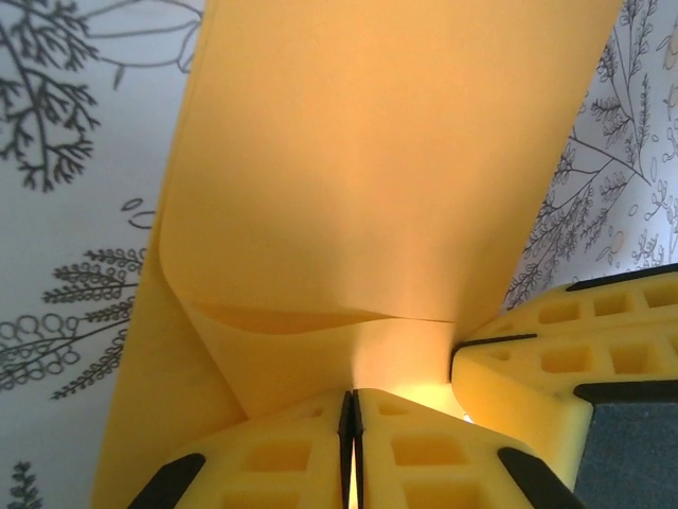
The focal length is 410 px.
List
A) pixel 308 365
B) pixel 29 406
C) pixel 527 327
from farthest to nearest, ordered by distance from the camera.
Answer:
pixel 527 327, pixel 308 365, pixel 29 406

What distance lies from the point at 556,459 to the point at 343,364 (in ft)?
0.151

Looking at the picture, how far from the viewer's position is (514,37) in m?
0.091

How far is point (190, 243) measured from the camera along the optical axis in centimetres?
6.4

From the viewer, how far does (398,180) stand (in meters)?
0.084

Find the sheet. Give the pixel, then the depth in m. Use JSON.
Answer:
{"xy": [381, 180], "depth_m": 0.081}

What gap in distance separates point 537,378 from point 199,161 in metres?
0.078

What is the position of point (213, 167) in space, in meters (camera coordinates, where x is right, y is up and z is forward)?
(-0.020, 0.013, 0.062)

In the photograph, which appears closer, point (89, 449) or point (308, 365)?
point (89, 449)

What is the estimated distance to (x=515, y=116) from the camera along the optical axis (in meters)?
0.098

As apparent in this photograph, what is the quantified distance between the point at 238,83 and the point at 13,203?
0.033 metres

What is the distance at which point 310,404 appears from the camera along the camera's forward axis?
82 millimetres

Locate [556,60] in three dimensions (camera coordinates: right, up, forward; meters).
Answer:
(0.053, 0.048, 0.102)

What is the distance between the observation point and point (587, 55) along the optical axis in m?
0.109

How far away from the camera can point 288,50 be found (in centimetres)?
6.4

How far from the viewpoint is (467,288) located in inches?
4.23

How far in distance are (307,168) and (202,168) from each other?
1.8cm

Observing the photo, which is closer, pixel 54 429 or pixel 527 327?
pixel 54 429
